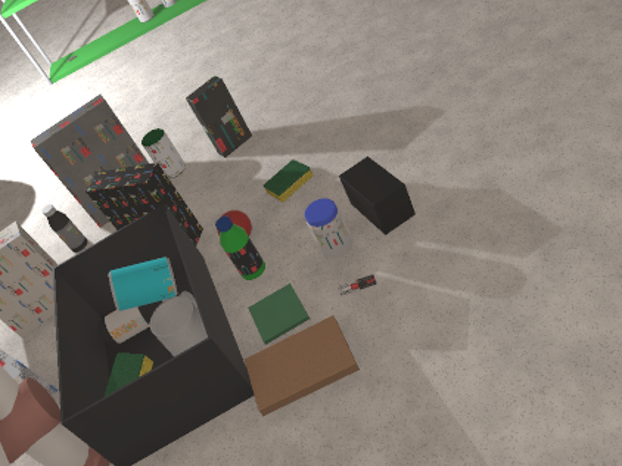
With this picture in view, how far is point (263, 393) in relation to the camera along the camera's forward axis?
0.988 metres

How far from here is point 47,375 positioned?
1215 mm

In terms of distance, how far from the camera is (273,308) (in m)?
1.116

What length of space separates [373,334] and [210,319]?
0.270 metres

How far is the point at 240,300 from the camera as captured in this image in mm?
1171

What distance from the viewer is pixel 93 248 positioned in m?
1.171

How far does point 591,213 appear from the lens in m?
1.034

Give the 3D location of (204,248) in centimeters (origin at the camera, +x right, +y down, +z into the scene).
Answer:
(-23.6, 3.4, 131.2)

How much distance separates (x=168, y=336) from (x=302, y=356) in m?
0.229

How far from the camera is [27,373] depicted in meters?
1.182

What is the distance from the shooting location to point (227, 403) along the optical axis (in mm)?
1001

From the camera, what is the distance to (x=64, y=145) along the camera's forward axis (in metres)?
1.356

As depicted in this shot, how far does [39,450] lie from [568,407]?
2.533ft

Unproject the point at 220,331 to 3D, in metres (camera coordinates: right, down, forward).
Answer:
(-0.153, 0.164, 1.006)

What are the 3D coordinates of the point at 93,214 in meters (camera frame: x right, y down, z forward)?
(-0.550, -0.045, 1.482)
